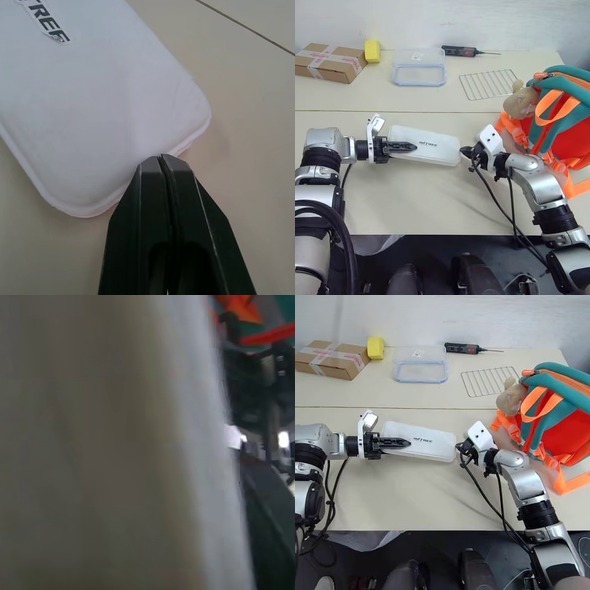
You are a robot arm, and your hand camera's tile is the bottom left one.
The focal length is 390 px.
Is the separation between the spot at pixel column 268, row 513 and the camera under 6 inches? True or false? True
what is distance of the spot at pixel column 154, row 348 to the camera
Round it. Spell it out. Two inches
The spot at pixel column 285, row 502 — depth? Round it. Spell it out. Three inches
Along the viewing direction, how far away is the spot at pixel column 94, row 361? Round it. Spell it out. Two inches
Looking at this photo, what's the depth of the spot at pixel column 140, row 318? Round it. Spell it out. Two inches
